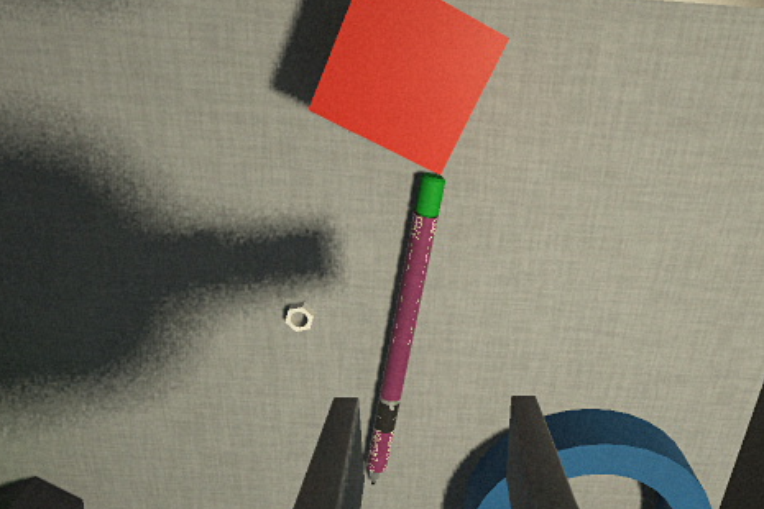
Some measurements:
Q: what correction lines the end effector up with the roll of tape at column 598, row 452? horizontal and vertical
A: Shift 6.5 cm right and 8.1 cm down.
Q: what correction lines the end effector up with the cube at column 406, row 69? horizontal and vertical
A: Shift 0.7 cm left and 6.3 cm up.
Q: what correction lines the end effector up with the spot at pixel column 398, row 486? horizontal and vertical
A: Shift 1.7 cm left and 11.9 cm down.
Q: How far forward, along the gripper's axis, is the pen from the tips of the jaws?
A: The pen: 10.7 cm.
